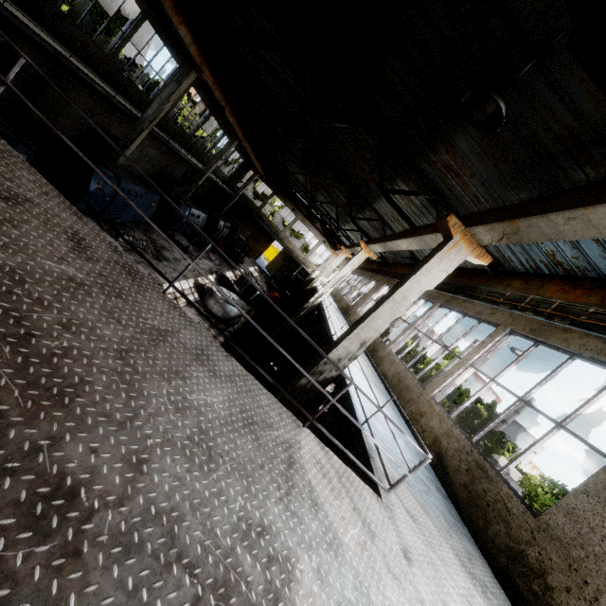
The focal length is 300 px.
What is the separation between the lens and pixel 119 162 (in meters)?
15.6

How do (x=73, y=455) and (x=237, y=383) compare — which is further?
(x=237, y=383)

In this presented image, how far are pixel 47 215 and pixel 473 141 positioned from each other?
774 centimetres

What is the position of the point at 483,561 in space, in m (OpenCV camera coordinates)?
(2.49, 3.58, 4.19)

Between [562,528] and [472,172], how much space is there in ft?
23.6

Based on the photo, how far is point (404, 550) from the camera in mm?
2688

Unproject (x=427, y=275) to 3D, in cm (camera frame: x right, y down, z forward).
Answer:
(248, -56, 604)

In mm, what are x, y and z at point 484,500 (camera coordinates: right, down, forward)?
(2955, 3217, 4938)

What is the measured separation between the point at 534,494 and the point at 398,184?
19670 millimetres

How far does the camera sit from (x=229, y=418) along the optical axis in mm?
2146

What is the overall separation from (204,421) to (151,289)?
136 centimetres

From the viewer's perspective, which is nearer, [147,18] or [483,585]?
[483,585]

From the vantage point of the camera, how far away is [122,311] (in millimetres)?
2115

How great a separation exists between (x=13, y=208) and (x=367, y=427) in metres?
4.79

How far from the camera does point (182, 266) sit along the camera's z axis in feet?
53.9

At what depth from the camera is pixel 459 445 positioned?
609cm

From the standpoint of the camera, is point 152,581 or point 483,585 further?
point 483,585

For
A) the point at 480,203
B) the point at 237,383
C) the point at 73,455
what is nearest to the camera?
the point at 73,455

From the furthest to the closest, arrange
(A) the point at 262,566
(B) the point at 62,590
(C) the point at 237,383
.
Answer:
(C) the point at 237,383 → (A) the point at 262,566 → (B) the point at 62,590

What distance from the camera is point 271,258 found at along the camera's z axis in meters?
52.2

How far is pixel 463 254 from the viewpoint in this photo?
5965 millimetres

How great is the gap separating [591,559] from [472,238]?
16.0ft

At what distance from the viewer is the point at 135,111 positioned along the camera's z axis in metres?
15.9
